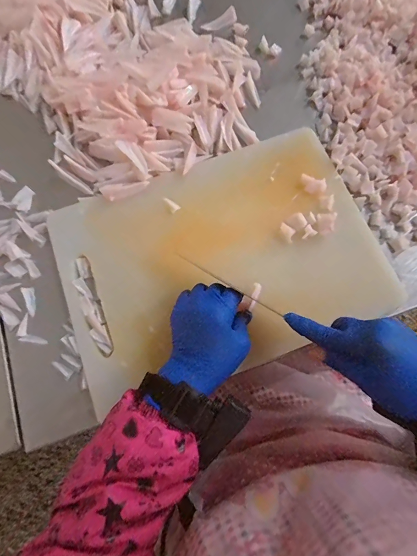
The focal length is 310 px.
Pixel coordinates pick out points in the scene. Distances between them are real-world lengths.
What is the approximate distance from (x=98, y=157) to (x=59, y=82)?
0.115m

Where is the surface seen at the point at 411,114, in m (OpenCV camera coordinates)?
(0.274, -0.221, 0.410)

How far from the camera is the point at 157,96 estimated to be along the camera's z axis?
1.414ft

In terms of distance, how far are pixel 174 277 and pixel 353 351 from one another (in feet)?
0.697

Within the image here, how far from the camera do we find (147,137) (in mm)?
433

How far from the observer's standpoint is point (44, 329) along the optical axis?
0.386 meters

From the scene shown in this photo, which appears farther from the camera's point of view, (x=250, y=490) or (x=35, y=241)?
(x=35, y=241)

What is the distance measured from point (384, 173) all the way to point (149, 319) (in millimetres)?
362

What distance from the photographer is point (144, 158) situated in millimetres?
415

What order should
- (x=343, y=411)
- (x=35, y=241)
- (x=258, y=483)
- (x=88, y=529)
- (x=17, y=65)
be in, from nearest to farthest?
1. (x=88, y=529)
2. (x=258, y=483)
3. (x=343, y=411)
4. (x=35, y=241)
5. (x=17, y=65)

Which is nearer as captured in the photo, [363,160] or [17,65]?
[363,160]

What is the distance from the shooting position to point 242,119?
44.4 centimetres

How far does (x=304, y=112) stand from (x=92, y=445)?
0.494 m

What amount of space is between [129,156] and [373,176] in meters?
0.326

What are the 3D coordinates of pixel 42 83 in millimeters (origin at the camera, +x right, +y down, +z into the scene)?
(-241, -284, 465)

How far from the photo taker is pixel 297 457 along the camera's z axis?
0.323 meters

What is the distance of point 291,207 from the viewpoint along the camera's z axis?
1.327 feet

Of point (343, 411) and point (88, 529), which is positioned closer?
point (88, 529)

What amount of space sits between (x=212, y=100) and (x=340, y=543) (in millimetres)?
489

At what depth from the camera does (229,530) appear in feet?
0.731

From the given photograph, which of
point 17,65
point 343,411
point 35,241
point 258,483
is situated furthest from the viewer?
point 17,65

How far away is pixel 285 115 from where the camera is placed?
0.460 m

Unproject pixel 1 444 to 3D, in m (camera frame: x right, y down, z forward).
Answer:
(-0.267, 0.214, 0.417)
